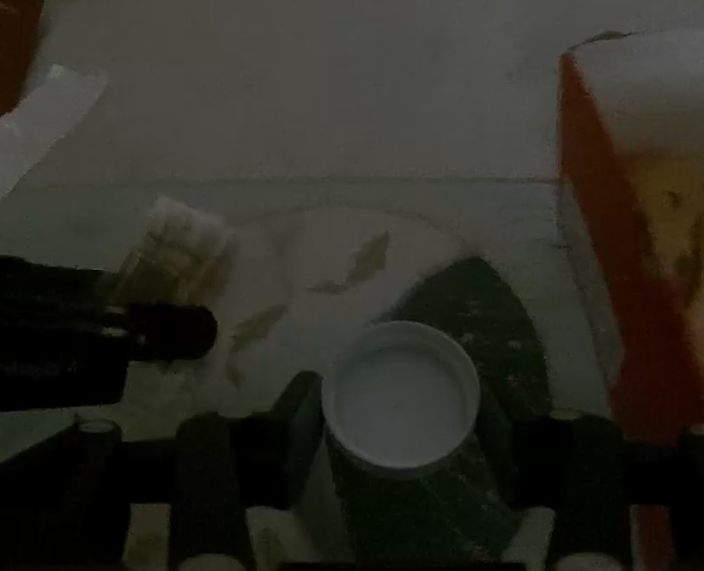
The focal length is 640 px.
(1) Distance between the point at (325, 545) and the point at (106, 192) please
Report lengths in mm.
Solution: 291 mm
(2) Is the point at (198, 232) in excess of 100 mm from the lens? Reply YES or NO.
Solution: YES
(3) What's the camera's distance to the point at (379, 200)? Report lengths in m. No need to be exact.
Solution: 0.37 m
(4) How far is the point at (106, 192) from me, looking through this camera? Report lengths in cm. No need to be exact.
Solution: 43 cm
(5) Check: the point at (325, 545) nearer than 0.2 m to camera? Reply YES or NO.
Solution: NO
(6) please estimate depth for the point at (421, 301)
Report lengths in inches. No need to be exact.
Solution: 13 in
